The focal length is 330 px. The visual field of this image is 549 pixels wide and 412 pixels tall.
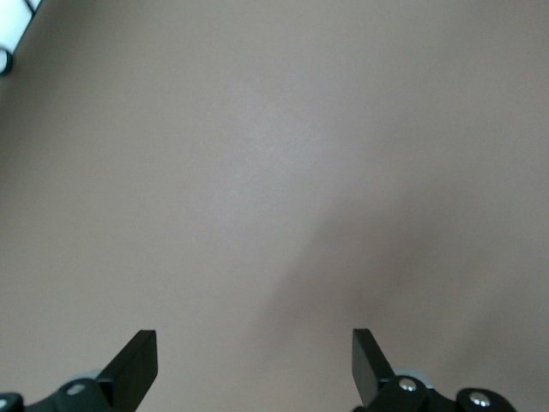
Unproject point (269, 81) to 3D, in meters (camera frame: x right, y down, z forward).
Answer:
(-0.009, -0.151, 0.389)

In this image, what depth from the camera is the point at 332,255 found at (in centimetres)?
39.5

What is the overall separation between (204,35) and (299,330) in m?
0.372

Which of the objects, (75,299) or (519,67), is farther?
(75,299)

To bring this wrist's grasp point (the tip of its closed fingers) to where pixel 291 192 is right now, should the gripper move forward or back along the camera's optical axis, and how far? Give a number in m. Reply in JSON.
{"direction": "forward", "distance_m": 0.231}

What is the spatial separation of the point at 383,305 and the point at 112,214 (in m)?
0.353

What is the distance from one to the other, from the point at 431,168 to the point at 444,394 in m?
0.268

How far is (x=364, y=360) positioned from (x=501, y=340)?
35.5 cm

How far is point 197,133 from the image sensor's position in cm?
40.1

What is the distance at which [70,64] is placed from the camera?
411 mm

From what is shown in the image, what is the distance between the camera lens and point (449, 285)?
384 mm

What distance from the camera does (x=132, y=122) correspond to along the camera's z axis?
40.8 cm

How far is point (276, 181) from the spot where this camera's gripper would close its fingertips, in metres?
0.251

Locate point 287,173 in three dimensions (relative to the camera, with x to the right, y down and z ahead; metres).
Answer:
(0.013, -0.042, 0.394)

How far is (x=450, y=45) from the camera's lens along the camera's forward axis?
0.367 meters

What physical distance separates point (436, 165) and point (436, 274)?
0.126 meters

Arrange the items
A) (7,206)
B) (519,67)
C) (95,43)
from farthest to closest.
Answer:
(7,206) → (95,43) → (519,67)

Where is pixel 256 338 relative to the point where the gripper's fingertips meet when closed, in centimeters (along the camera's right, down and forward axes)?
(-1.6, 9.8, 24.7)

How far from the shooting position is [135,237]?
41.8 cm

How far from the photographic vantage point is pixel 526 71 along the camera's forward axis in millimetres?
361

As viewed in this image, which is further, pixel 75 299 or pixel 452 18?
pixel 75 299

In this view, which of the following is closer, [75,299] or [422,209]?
[422,209]

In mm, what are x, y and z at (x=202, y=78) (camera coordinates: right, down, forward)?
(-89, -157, 396)

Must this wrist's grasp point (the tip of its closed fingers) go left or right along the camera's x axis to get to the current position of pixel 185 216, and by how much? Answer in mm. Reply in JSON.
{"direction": "left", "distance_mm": 102}

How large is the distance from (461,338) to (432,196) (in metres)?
0.171

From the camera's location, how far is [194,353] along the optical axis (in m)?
0.421

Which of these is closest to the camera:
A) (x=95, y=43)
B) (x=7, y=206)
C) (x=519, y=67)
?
(x=519, y=67)
